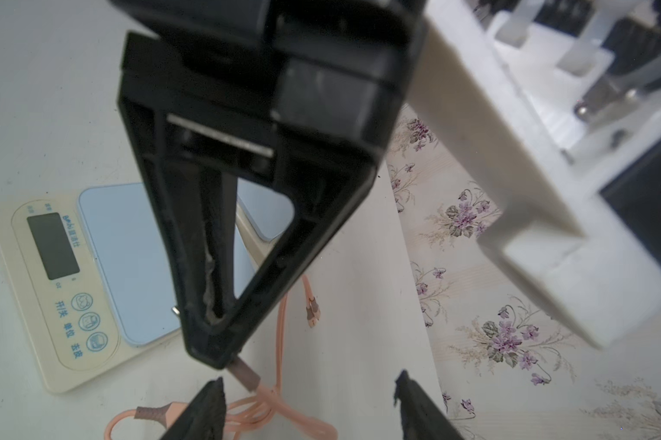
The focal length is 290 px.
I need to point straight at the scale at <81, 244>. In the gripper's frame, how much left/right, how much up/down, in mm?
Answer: In the gripper's frame, pointing the fingers straight at the scale at <81, 244> calls for a shift of 176 millimetres to the left and 21 millimetres down.
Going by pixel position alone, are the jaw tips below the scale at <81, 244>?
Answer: Yes.
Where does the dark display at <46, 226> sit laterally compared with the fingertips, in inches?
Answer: For the dark display at <46, 226>: 7.6 inches to the left.
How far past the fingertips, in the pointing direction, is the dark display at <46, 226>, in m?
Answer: 0.128 metres along the approach axis.
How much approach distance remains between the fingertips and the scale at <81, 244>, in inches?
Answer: Close to 5.2 inches.
